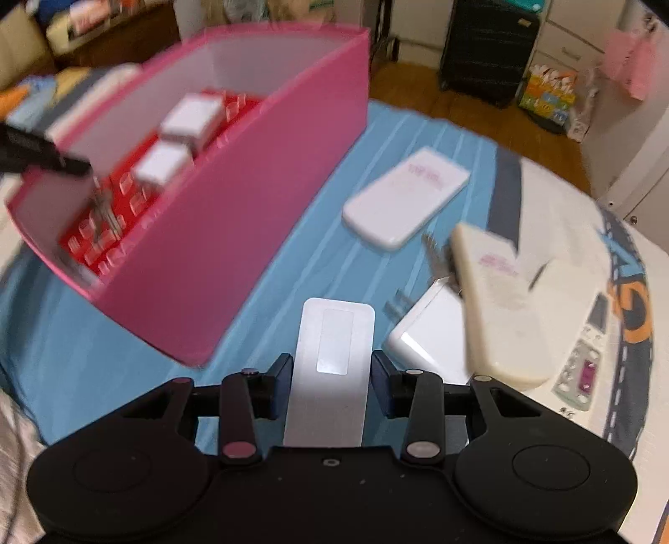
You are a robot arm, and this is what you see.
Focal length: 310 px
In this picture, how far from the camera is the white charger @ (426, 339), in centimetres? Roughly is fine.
About 17 cm.

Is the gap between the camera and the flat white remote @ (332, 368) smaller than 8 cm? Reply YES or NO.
NO.

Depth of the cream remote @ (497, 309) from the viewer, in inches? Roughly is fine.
About 6 in.

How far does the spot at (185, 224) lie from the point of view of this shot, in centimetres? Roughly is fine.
About 13 cm.

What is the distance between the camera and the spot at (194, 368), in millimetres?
About 190 mm.

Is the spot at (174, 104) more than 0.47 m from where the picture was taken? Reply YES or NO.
NO.

